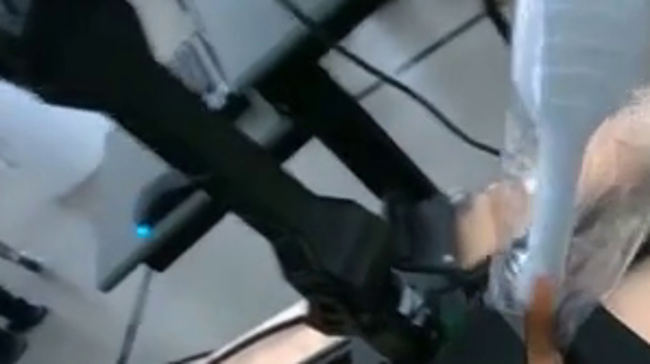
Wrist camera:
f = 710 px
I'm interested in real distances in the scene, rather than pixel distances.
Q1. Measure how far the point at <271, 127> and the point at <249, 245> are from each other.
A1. 179.2 cm.

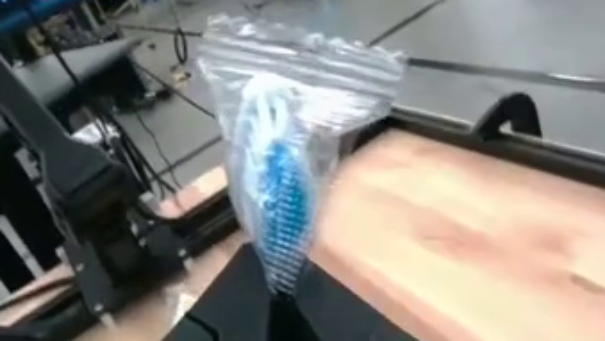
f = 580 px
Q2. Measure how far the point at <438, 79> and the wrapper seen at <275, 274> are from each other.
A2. 286.2 cm.

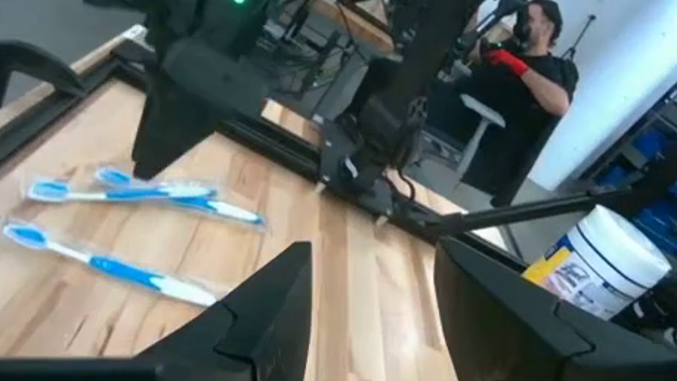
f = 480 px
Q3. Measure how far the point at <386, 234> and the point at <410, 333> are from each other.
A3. 17.3 cm.

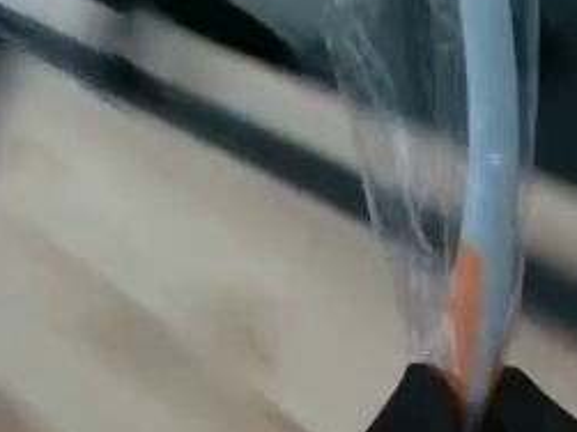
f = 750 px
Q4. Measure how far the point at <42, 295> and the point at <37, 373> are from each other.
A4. 4.5 cm.

